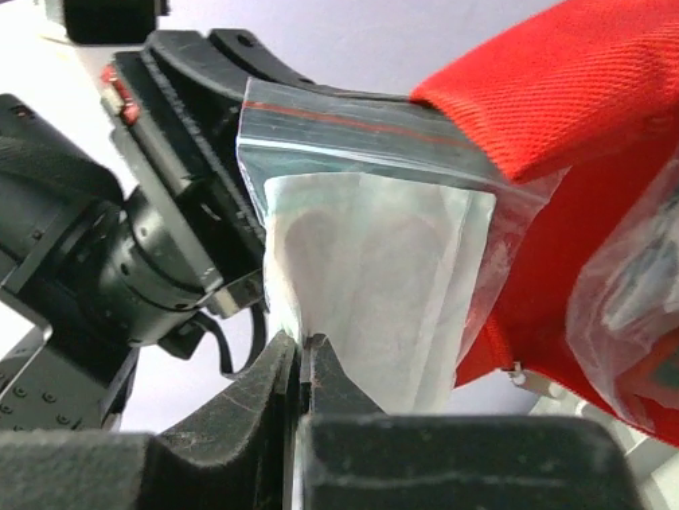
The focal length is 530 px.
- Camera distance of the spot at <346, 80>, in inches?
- 19.1 in
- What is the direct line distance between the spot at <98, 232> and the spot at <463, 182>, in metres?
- 0.171 m
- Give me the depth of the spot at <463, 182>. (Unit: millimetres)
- 138 mm
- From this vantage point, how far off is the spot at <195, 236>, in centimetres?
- 16.7 cm
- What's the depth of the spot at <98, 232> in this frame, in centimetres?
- 23.5 cm
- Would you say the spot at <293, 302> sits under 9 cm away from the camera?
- no
